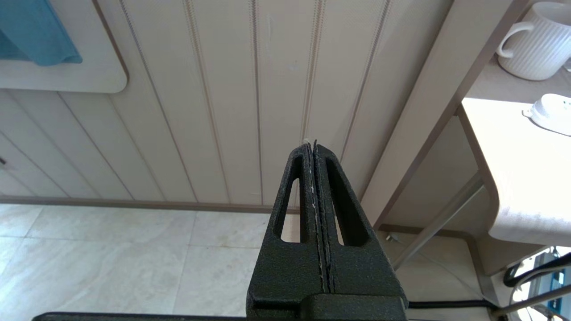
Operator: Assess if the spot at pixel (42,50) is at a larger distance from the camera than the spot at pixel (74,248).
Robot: no
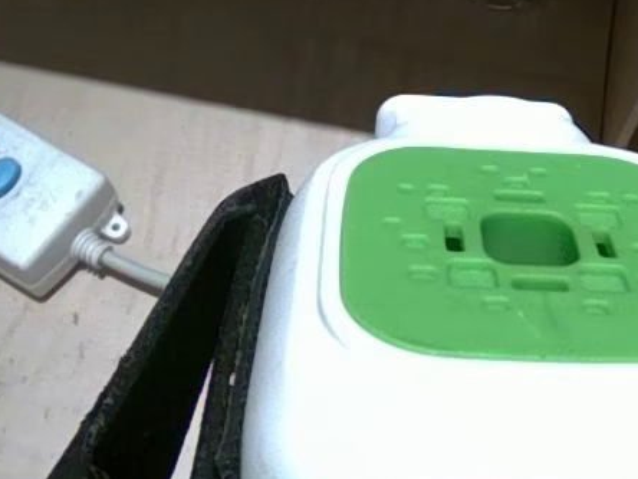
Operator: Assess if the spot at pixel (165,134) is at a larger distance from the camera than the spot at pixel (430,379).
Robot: yes
